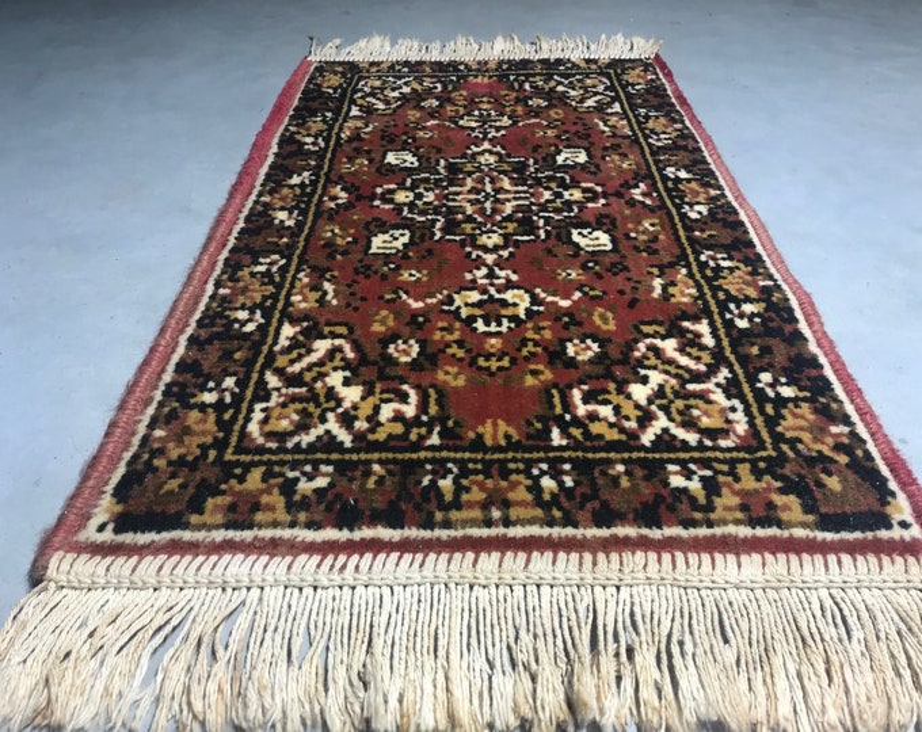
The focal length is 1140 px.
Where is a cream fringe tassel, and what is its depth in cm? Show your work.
Location: (484, 49)
Edge pixels: (308, 54), (658, 46)
Apparent size = √((658 − 308)² + (54 − 46)²) = 350 px
Real size ≈ 40.0 cm
Depth = focal length × real size / apparent size = 1140 × 40.0 / 350 = 130.3 cm
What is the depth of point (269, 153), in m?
1.104
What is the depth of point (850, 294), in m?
0.925
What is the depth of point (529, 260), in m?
0.959
